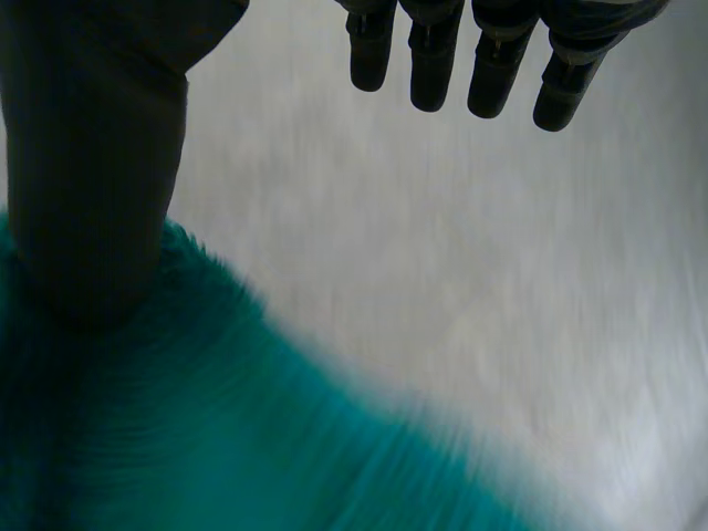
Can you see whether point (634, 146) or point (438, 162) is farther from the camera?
Point (634, 146) sits farther back.
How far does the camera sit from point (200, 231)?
That's 23.8 in.
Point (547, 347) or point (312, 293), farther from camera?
Point (547, 347) is further.
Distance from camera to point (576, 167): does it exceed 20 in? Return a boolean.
True
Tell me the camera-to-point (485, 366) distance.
That's 36.7 in.
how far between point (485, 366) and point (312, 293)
Roughly 17.7 in in a straight line.
